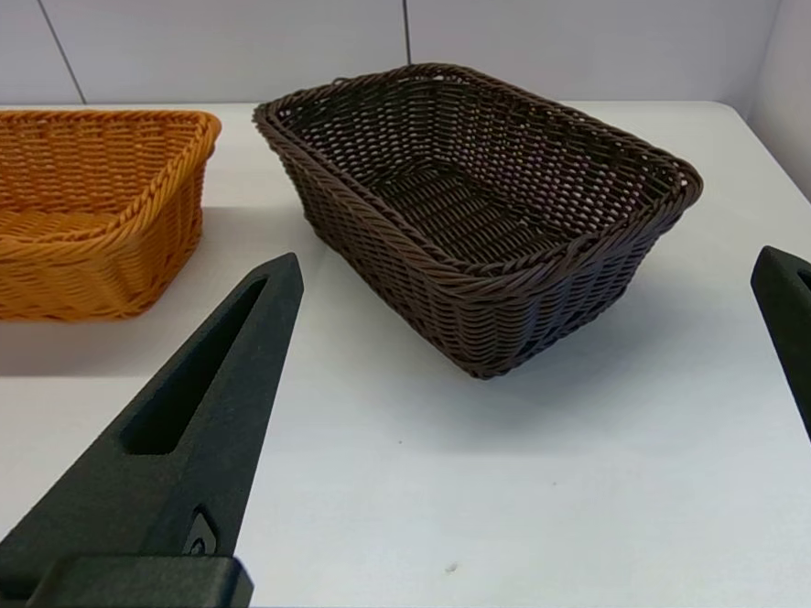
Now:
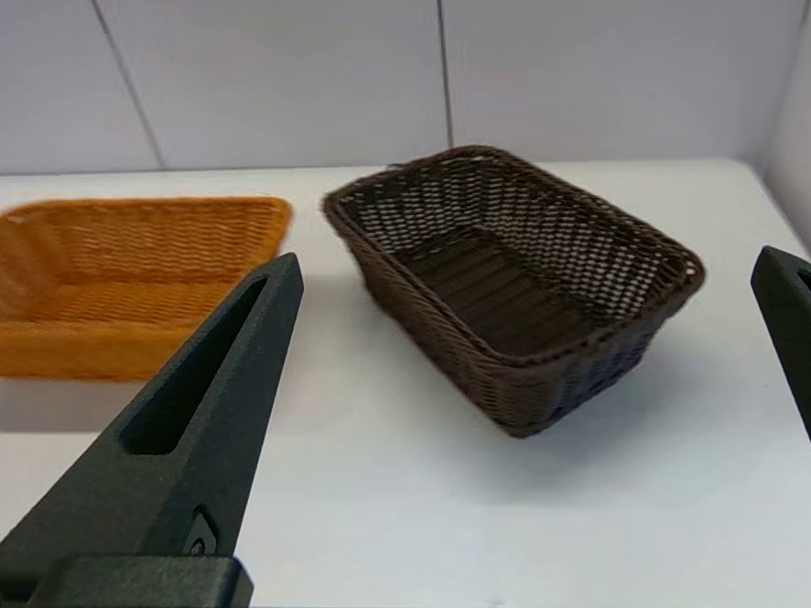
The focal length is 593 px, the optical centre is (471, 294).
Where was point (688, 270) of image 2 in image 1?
[681, 182]
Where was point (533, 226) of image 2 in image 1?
[500, 151]
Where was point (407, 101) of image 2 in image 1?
[362, 26]
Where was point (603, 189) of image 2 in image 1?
hidden
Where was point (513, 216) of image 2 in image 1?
[477, 142]
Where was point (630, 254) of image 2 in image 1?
[612, 171]
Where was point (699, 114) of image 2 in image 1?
[681, 50]
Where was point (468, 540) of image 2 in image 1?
[418, 493]
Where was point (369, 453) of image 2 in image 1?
[301, 396]
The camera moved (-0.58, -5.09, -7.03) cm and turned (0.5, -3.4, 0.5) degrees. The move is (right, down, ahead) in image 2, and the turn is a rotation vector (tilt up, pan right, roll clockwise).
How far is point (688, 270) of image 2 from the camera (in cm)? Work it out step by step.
Same point in image 1: (681, 182)
Lens distortion: small
Corrected for the turn = (681, 182) rotated by (-0.5, 3.4, -0.5) degrees = (720, 183)
Shift in y = 183 - 270 = -87 px
Pixels from centre = 183 - 294 = -111 px
Depth = (focal length * move down - pixels from centre * move ahead) / shift = (593 * (-5.09) - (-111) * (-7.03)) / (-87) = (-3018.37 - 780.33) / (-87) = -3798.7 / (-87) = 43.7 cm
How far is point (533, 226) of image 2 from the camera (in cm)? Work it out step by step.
Same point in image 1: (500, 151)
Lens distortion: small
Corrected for the turn = (500, 151) rotated by (-0.5, 3.4, -0.5) degrees = (534, 155)
Shift in y = 155 - 226 = -71 px
Pixels from centre = 155 - 294 = -139 px
Depth = (focal length * move down - pixels from centre * move ahead) / shift = (593 * (-5.09) - (-139) * (-7.03)) / (-71) = (-3018.37 - 977.17) / (-71) = -3995.54 / (-71) = 56.3 cm
